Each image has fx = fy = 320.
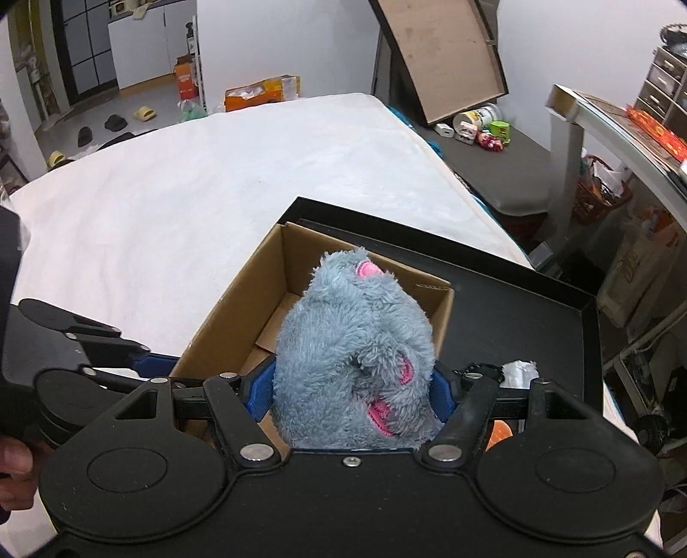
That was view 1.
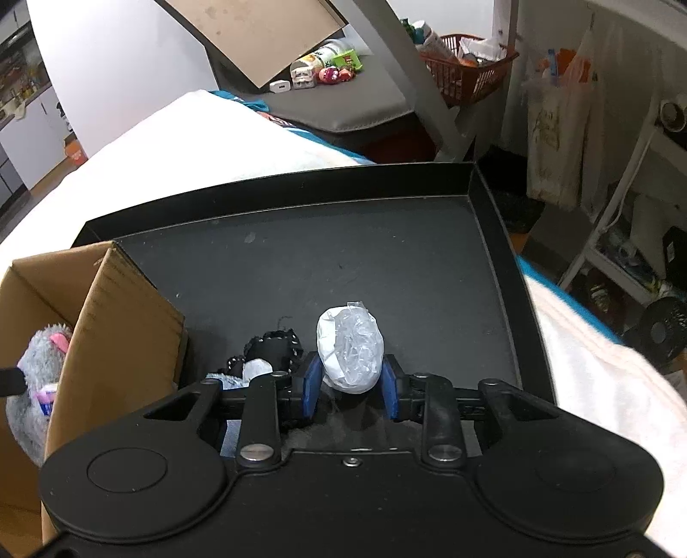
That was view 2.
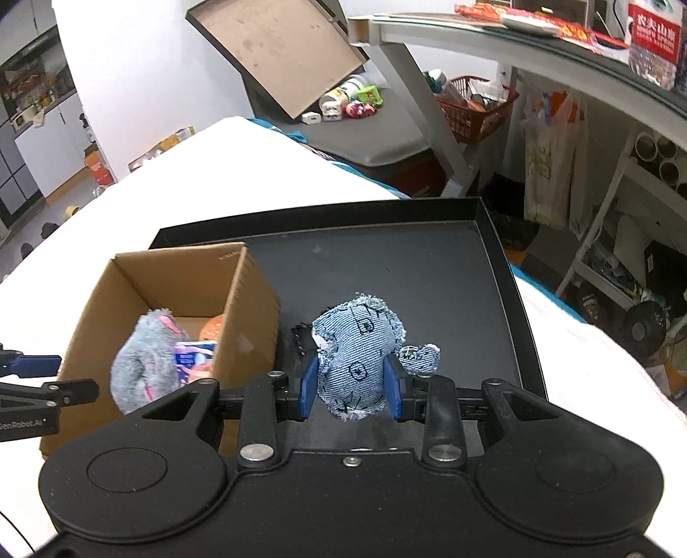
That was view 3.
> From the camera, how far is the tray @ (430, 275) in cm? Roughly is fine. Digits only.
32
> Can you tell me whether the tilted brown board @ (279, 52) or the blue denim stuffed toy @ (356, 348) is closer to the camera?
blue denim stuffed toy
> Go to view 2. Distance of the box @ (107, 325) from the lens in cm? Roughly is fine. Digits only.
12
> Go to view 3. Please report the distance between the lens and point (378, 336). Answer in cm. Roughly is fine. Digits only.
13
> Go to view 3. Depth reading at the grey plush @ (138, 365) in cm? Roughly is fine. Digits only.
21
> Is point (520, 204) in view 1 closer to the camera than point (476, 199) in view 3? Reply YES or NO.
NO
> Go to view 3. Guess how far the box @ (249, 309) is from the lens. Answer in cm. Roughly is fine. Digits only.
22
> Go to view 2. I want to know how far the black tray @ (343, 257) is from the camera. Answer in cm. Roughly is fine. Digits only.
24
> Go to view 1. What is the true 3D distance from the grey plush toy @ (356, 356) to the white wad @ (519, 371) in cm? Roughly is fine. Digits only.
23
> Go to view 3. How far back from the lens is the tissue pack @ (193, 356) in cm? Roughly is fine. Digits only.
21
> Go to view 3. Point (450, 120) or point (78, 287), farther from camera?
point (450, 120)
